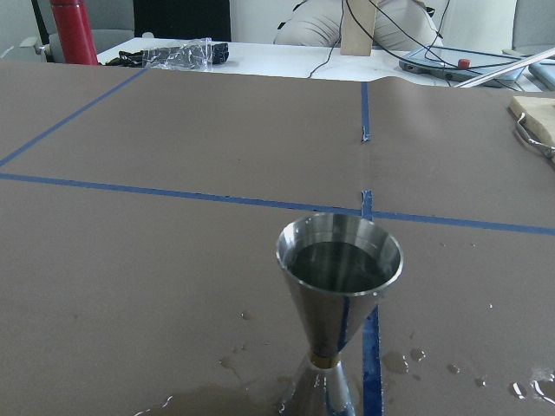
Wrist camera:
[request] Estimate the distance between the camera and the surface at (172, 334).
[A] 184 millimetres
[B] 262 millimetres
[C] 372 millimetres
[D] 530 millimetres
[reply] [B]
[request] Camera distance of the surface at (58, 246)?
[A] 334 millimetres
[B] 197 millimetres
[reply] [A]
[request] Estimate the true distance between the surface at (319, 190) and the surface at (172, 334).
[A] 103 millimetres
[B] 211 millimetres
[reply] [B]
